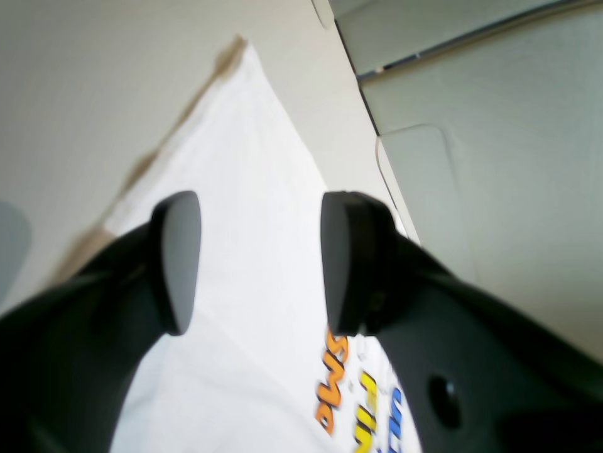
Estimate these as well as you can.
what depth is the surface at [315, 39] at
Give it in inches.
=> The surface at [315, 39] appears at a camera distance of 17.9 inches.
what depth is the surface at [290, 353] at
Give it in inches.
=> The surface at [290, 353] appears at a camera distance of 11.8 inches.
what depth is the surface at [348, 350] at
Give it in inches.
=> The surface at [348, 350] appears at a camera distance of 15.7 inches.
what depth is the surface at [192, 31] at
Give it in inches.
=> The surface at [192, 31] appears at a camera distance of 9.9 inches.
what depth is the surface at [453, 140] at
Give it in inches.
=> The surface at [453, 140] appears at a camera distance of 23.3 inches.
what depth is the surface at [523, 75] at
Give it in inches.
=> The surface at [523, 75] appears at a camera distance of 19.7 inches.
